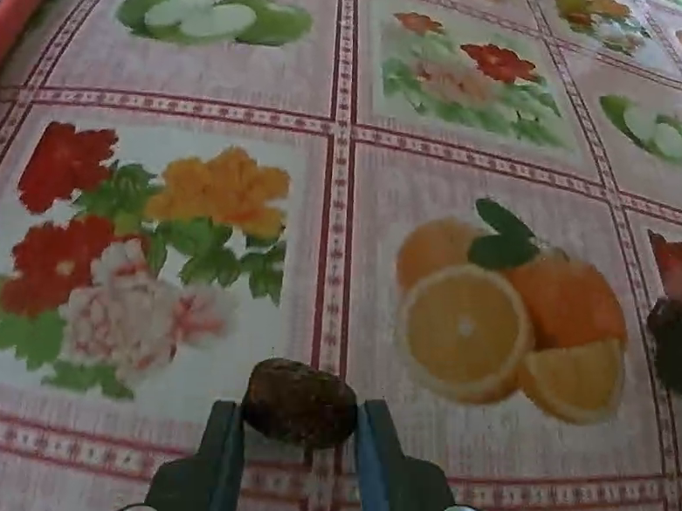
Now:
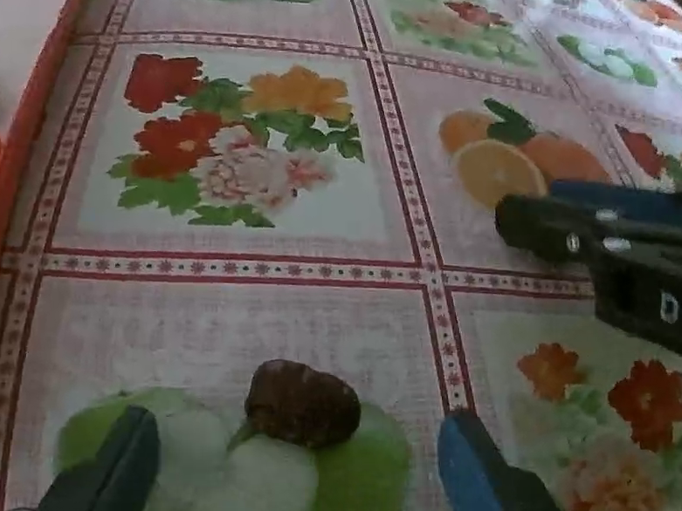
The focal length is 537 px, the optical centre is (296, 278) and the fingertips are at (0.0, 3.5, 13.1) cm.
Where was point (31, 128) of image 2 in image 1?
out of view
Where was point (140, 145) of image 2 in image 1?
[15, 262]
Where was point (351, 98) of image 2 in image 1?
[289, 201]
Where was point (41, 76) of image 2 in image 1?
out of view
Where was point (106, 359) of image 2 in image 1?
out of view
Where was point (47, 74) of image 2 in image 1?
out of view
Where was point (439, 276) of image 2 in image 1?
[330, 487]
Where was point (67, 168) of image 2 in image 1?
out of view
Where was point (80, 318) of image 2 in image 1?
out of view
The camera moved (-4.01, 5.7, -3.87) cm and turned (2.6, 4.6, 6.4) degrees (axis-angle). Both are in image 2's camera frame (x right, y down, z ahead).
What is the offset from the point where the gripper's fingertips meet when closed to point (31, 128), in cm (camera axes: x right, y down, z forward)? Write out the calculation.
In image 1: out of view, so can't triangulate
Estimated depth ~ 15.2 cm
Right of the camera ~ -8.5 cm
Down from the camera ~ -4.8 cm
From the fingertips = (right, down, depth) - fingertips = (-8.5, -4.8, 15.2) - (0.0, 3.5, 13.1) = (-8.5, -8.3, 2.1) cm
Between the fingers? no
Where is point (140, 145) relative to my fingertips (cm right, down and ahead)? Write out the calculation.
In image 1: (15, 262)
Lens distortion: too large to triangulate
Estimated depth ~ 17.4 cm
Right of the camera ~ -5.3 cm
Down from the camera ~ -4.6 cm
From the fingertips = (right, down, depth) - fingertips = (-5.3, -4.6, 17.4) - (0.0, 3.5, 13.1) = (-5.3, -8.1, 4.3) cm
Between the fingers? no
